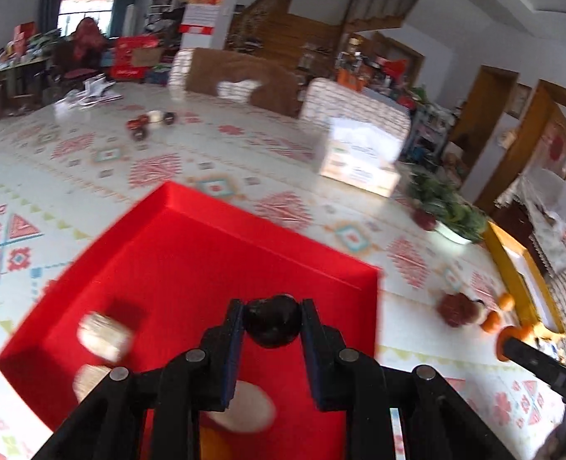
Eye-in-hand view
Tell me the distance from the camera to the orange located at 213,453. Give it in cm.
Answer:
approx. 9.2 cm
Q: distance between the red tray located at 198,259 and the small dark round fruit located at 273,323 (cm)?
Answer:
approx. 13.9 cm
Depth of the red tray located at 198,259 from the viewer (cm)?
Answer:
approx. 22.3 cm
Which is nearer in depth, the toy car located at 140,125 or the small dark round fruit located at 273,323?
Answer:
the small dark round fruit
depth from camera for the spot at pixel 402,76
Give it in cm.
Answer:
approx. 250.9 cm
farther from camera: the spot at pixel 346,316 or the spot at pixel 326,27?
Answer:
the spot at pixel 326,27
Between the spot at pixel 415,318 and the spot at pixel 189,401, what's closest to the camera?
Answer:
the spot at pixel 189,401
